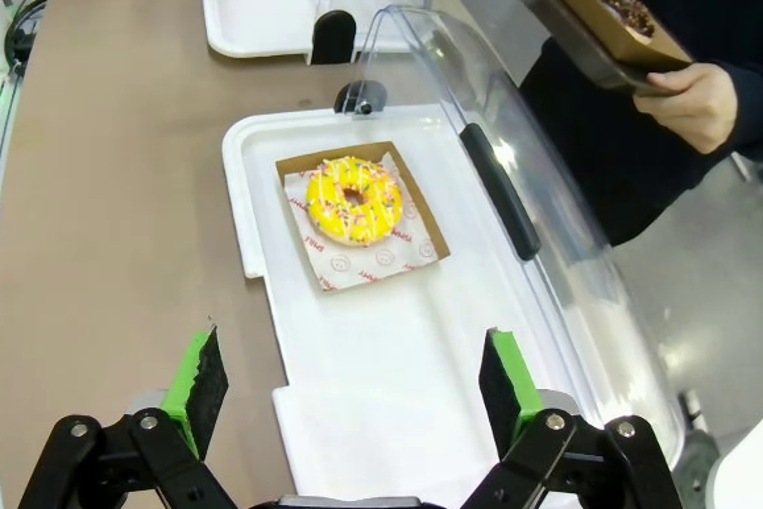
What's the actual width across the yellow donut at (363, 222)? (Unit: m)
Around 0.092m across.
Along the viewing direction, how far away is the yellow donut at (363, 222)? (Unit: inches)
It's roughly 17.3in from the lens.
